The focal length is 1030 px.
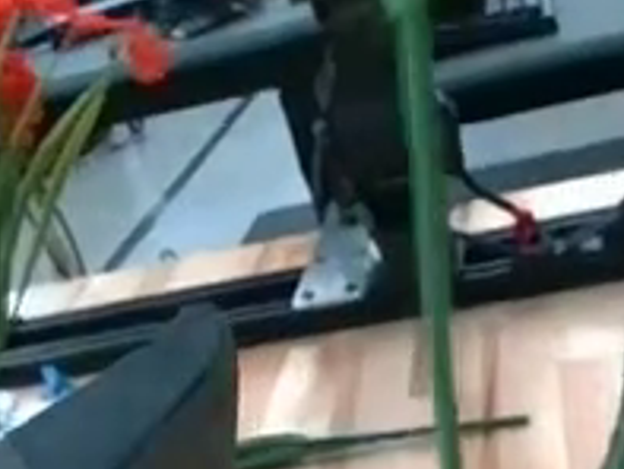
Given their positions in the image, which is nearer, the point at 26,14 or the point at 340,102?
the point at 26,14

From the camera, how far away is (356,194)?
657mm

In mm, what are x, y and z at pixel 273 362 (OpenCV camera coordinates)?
(-24, 83, 683)

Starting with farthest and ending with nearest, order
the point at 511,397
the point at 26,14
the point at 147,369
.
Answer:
the point at 511,397
the point at 26,14
the point at 147,369

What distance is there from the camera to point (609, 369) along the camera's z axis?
0.568m

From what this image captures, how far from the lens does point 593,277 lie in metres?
0.662

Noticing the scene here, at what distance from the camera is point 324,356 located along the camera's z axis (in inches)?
26.28

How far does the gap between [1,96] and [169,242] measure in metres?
2.900

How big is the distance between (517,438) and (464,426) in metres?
0.033

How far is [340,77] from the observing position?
602 mm

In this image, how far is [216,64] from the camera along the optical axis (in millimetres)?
1010

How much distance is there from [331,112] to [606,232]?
0.644ft

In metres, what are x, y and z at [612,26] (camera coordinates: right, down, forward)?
(0.305, -0.210, 1.014)

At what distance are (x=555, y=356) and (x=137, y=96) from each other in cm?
59.4

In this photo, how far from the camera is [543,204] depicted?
77.8 cm

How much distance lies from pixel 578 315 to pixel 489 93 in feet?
1.373

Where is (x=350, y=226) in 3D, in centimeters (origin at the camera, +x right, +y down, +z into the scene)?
(2.9, -0.7, 77.3)

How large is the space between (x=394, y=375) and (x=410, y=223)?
4.60 inches

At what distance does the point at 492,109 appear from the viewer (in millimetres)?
1010

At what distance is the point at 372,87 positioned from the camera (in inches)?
23.80

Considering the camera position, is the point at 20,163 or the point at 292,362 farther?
the point at 292,362

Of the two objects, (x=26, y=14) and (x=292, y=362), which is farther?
(x=292, y=362)

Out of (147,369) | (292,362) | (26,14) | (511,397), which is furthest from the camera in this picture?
(292,362)
